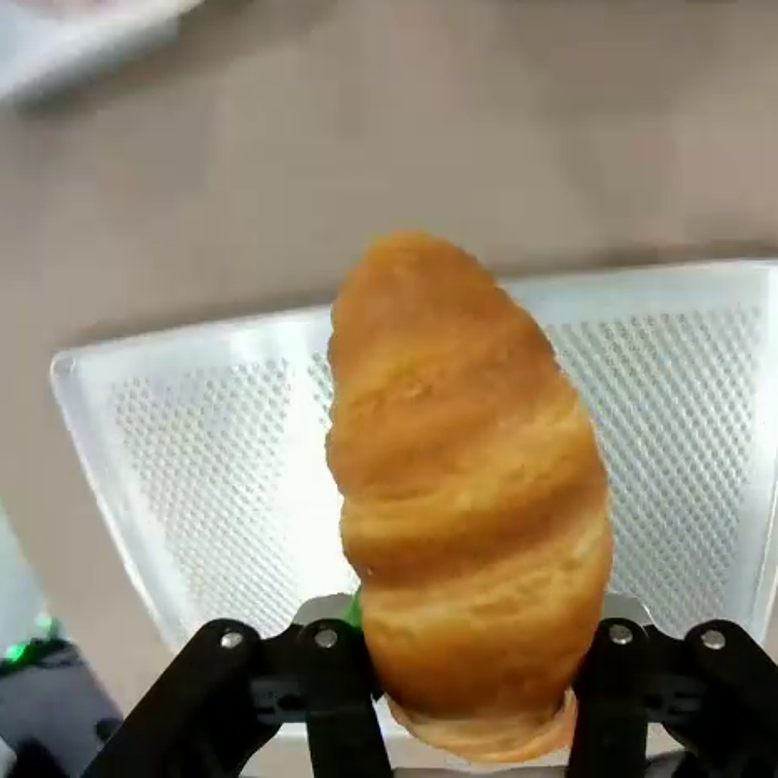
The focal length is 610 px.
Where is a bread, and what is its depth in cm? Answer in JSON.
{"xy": [468, 469], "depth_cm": 9.3}
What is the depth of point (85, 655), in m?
0.381
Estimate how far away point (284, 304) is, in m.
0.279
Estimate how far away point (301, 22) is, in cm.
22.7
